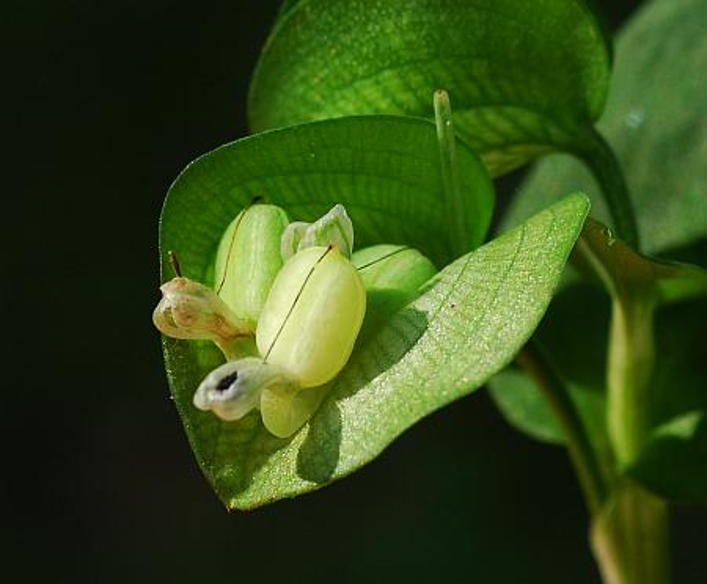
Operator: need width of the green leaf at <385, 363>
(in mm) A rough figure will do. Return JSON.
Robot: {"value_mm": 15}
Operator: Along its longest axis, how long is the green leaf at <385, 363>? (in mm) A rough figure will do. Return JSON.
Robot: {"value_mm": 21}
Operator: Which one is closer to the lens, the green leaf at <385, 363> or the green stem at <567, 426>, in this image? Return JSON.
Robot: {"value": "green leaf"}
